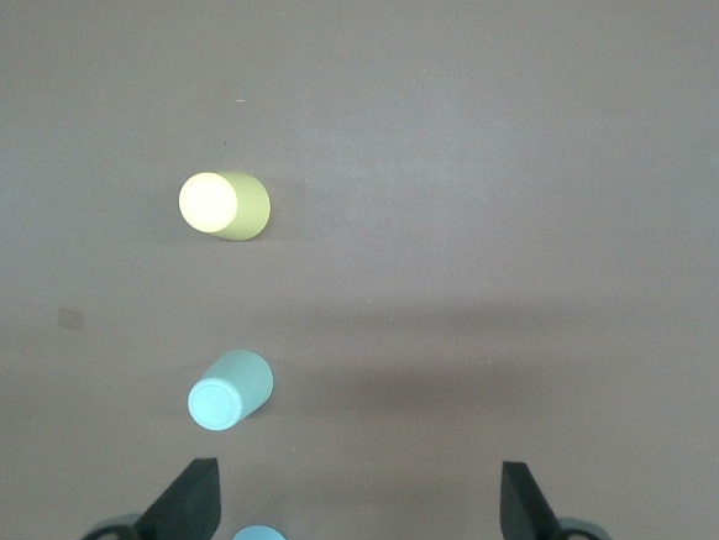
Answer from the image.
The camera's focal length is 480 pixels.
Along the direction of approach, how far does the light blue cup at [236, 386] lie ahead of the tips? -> 31.7 cm
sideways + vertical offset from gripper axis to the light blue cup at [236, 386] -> left 15.0 cm; down 6.6 cm
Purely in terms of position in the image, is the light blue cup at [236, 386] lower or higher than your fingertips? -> higher
